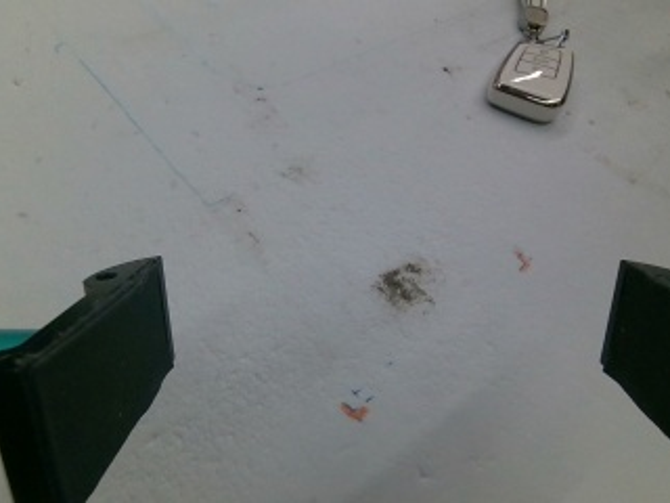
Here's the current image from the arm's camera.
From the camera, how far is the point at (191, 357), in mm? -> 157 mm.
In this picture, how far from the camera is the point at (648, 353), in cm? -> 8.5 cm.
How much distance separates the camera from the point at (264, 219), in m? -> 0.195 m.
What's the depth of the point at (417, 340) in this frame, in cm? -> 16.9 cm.
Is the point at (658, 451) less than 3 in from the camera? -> No.
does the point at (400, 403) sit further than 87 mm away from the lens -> Yes.
